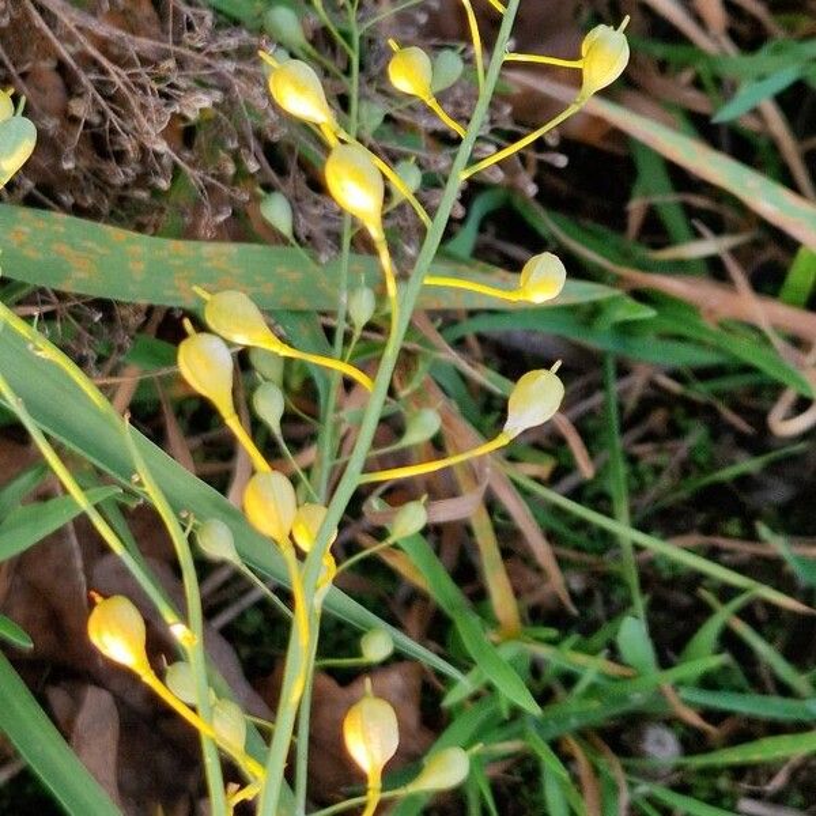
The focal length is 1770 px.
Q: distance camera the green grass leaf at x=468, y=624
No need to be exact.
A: 21 centimetres
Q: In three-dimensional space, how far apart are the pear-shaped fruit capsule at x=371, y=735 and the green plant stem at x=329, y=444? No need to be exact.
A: 4 centimetres
